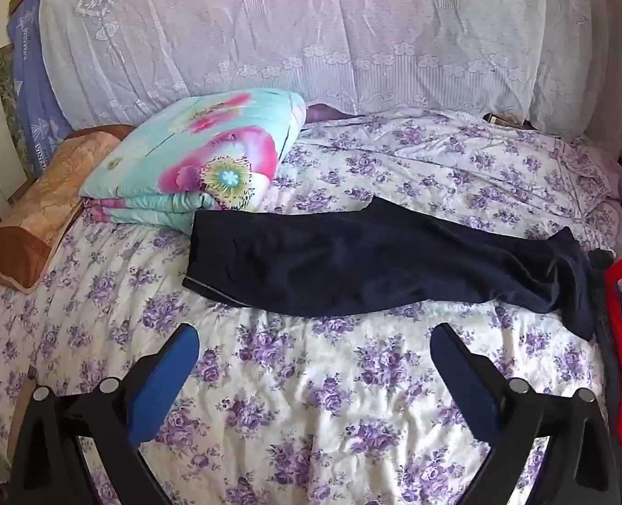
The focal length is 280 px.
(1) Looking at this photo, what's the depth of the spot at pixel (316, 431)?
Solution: 258 mm
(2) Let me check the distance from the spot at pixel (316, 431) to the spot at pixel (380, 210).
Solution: 350 mm
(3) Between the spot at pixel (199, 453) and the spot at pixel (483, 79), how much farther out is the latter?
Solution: 223 mm
